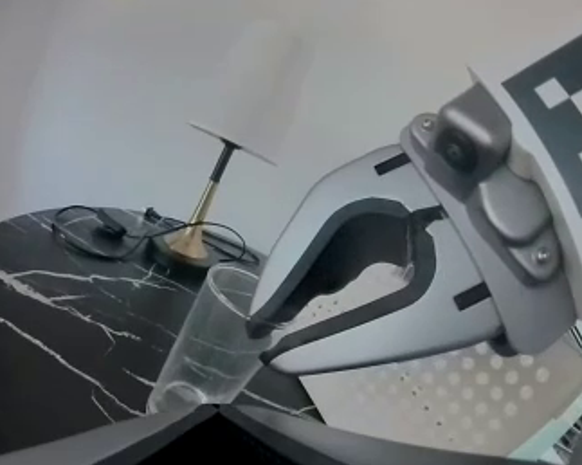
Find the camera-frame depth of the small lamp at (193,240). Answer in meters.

0.435

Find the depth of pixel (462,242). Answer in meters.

0.106

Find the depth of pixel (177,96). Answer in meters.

0.664

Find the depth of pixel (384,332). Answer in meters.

0.105

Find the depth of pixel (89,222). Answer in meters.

0.379

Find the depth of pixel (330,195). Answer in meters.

0.134

